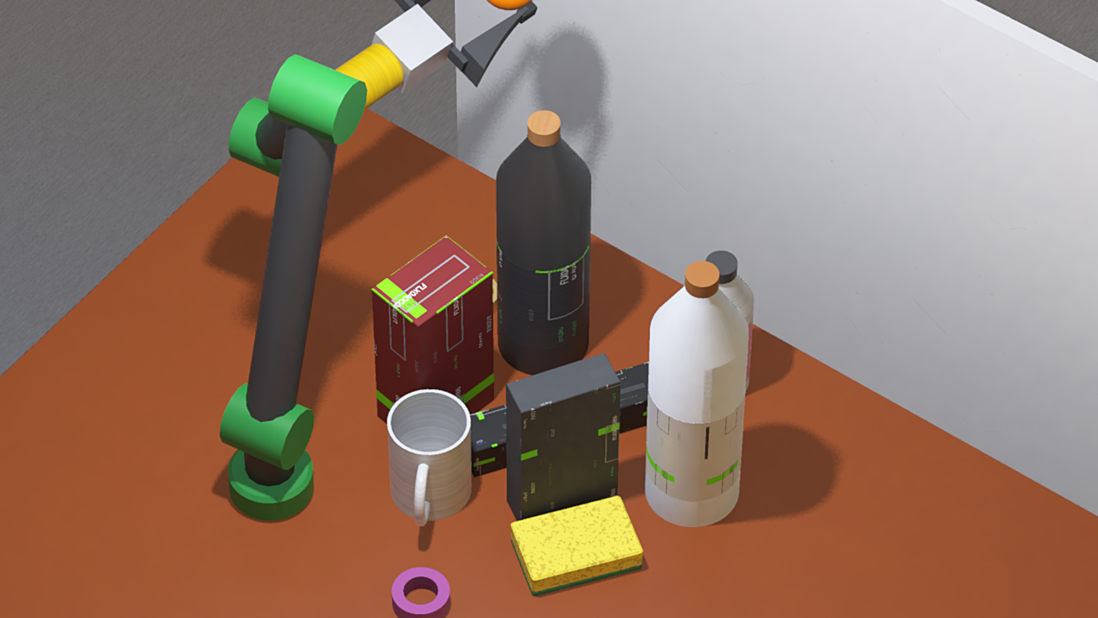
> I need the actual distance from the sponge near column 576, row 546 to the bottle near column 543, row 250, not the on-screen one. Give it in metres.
0.27 meters
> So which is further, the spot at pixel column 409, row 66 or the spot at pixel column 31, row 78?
the spot at pixel column 31, row 78
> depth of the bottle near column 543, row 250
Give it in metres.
3.91 meters
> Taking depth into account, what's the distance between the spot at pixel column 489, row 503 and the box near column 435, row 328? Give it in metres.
0.19 meters
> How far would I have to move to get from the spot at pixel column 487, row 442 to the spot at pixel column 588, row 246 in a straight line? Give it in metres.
0.21 meters
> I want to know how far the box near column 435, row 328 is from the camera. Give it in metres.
3.88 meters
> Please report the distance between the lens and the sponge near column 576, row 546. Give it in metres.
3.89 meters
